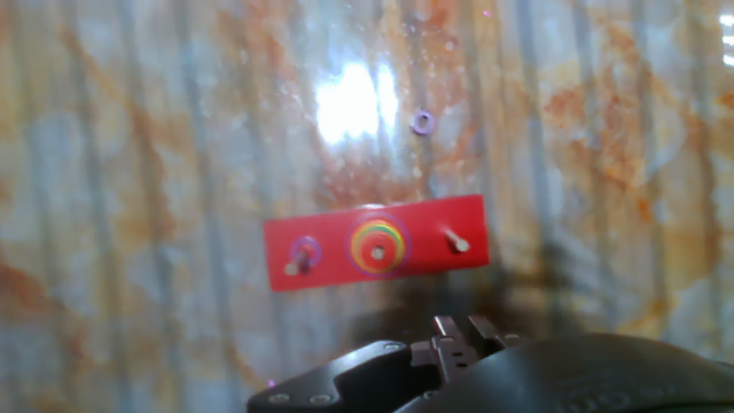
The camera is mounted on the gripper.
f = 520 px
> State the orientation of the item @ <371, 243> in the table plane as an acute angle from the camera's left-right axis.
7°
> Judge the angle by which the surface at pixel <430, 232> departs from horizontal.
3°
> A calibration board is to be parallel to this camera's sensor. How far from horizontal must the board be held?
4°
